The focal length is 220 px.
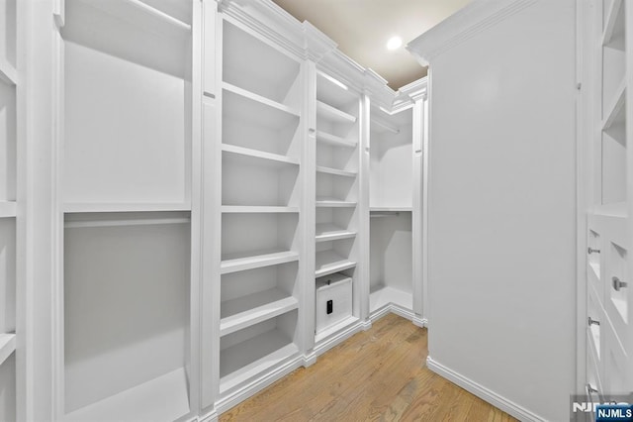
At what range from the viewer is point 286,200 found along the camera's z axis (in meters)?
1.75

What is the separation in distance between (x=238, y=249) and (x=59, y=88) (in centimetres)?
120

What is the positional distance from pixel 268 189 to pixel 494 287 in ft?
5.54

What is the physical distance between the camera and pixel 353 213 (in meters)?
2.09

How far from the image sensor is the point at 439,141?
158cm

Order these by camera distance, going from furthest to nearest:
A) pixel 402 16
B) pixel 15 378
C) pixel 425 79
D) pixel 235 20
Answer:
pixel 425 79, pixel 402 16, pixel 235 20, pixel 15 378

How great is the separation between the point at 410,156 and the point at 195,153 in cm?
235

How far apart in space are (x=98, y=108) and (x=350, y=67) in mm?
1738

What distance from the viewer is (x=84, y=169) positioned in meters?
1.05

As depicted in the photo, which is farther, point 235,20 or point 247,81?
point 247,81

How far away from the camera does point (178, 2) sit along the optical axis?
114cm

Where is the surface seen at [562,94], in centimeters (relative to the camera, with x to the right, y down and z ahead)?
(125, -59, 110)

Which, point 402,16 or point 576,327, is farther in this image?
point 402,16

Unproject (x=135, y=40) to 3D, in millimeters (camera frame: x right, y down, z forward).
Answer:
(-980, -926, 1177)

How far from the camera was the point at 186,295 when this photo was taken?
133cm

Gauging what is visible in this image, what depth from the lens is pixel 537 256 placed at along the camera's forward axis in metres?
1.17

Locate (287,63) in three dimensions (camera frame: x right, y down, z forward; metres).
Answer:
(-0.22, -1.08, 1.60)

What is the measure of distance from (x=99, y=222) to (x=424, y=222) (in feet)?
7.72

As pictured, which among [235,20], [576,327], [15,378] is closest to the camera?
[15,378]

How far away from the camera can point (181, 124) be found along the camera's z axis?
130 cm

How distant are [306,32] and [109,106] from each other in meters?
1.27

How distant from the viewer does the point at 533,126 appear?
46.7 inches
